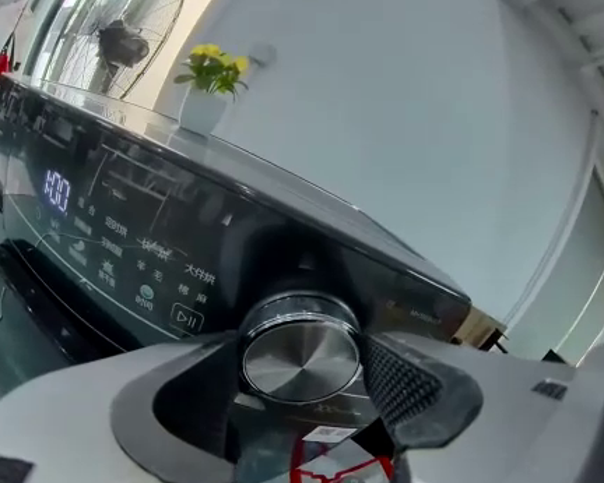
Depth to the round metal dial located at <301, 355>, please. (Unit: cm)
Maybe 10.6 cm.
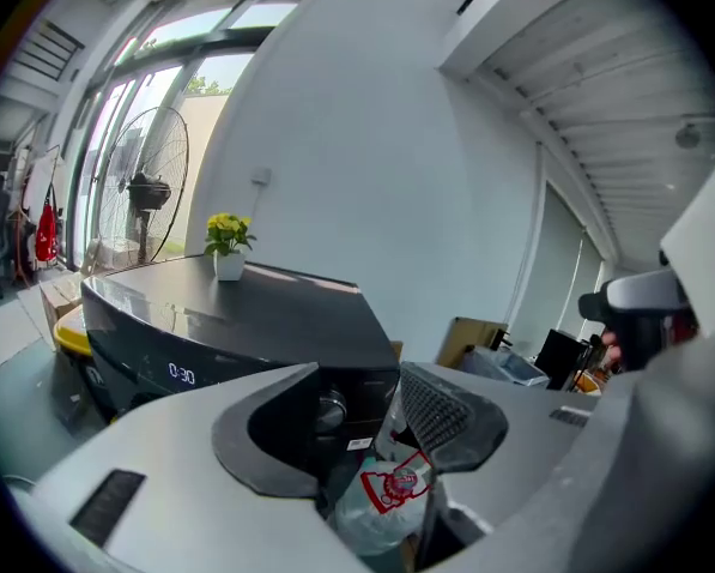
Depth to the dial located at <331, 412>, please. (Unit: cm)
Maybe 19.3 cm.
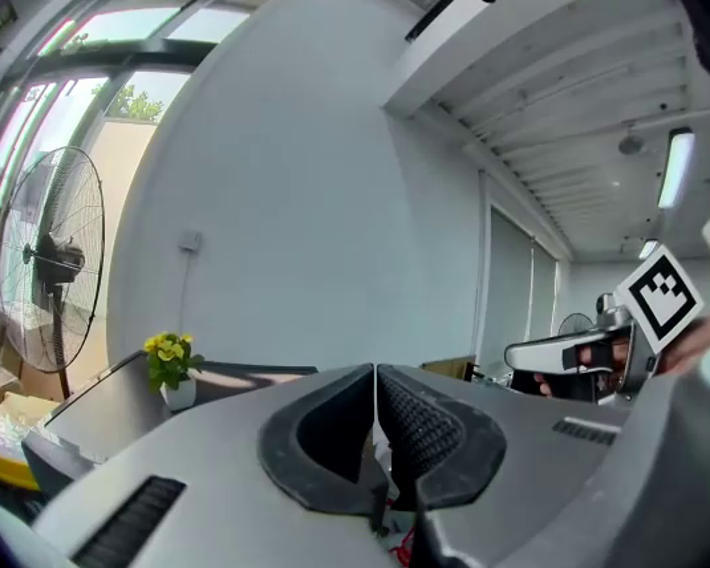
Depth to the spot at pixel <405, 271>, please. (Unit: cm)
Maybe 119.9 cm.
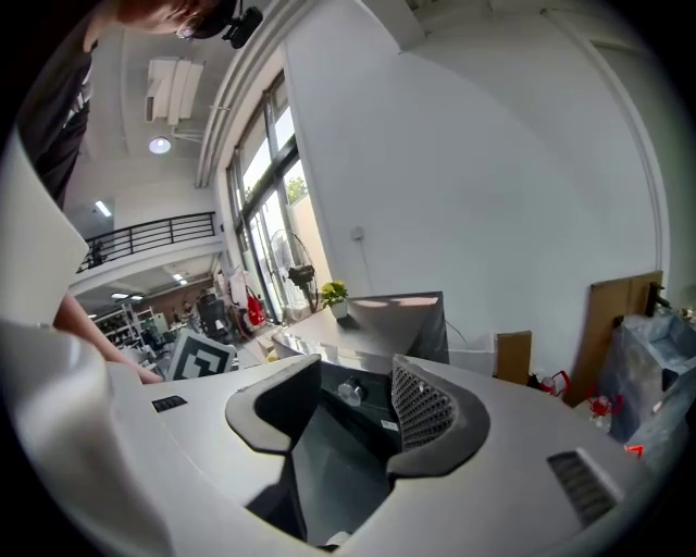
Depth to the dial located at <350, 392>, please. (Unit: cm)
Maybe 32.5 cm.
